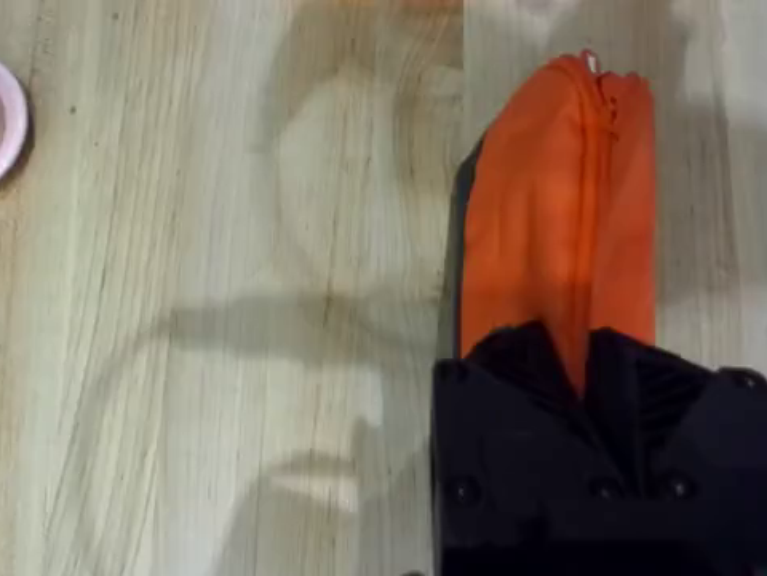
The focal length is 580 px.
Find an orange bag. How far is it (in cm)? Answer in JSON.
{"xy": [558, 269], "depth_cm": 18.7}
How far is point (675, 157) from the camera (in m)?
0.296
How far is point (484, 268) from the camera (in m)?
0.209
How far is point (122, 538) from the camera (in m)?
0.256
